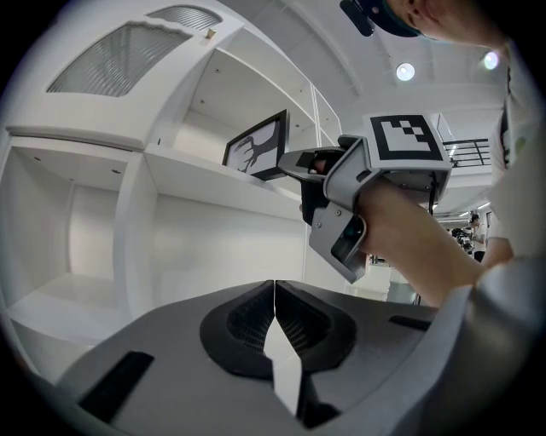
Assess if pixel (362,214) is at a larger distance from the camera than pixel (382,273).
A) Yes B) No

B)

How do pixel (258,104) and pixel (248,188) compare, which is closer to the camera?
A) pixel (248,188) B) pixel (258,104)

A)

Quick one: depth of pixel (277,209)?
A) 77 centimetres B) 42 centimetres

B)

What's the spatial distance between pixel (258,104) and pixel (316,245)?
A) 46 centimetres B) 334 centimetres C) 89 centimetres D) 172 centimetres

A)

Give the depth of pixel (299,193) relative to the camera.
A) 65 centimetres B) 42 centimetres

B)

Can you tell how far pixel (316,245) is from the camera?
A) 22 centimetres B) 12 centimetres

B)

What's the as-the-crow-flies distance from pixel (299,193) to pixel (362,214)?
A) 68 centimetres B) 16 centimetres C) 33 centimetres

C)

